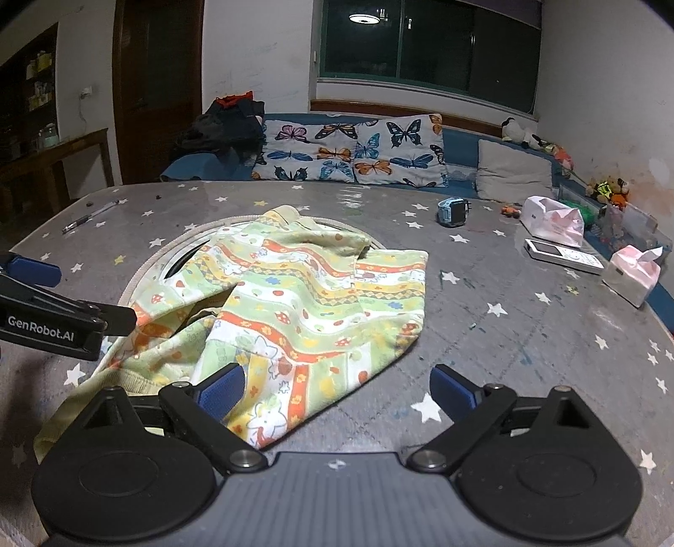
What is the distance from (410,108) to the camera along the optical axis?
2078 mm

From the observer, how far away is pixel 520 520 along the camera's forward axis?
0.110ft

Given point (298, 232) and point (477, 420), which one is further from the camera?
point (298, 232)

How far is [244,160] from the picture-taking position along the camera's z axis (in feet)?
5.656

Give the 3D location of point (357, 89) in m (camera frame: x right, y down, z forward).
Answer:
(0.167, -1.632, 2.156)

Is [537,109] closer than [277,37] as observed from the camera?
No

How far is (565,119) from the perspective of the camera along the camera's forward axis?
5.850 feet

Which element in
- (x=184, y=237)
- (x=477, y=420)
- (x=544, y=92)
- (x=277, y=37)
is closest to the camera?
(x=477, y=420)

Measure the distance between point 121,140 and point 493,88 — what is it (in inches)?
131.20

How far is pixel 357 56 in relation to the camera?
214.5cm

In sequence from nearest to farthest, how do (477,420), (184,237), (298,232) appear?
1. (477,420)
2. (298,232)
3. (184,237)

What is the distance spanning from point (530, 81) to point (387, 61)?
142.0 cm

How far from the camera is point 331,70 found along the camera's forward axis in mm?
2225

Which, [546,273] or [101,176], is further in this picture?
[101,176]

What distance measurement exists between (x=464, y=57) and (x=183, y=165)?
253.2 cm

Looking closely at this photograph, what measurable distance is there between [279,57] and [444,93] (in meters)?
1.377

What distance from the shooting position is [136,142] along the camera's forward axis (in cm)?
199.0

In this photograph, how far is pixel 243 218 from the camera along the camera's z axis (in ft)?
1.476

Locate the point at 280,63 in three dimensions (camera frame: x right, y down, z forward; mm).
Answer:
(-374, -1537, 1683)

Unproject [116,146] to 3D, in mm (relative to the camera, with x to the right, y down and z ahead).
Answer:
(-1859, -1231, 1966)

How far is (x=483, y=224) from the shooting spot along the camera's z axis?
1.610 feet

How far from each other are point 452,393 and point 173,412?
0.305 feet

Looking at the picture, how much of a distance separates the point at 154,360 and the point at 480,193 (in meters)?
2.014
